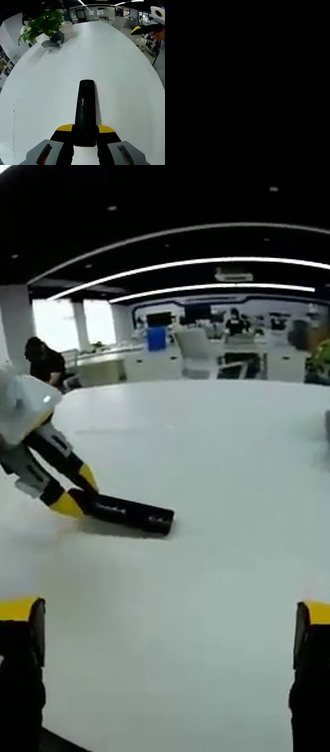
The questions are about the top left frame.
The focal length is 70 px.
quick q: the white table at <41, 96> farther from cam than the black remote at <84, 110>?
Yes.
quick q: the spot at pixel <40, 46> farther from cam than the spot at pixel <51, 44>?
Yes.
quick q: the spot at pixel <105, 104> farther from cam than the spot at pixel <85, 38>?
No.
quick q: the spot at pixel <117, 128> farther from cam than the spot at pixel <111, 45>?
No.
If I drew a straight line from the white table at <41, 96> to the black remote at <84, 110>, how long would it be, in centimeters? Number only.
16.5
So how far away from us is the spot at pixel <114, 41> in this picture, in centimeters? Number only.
32.0
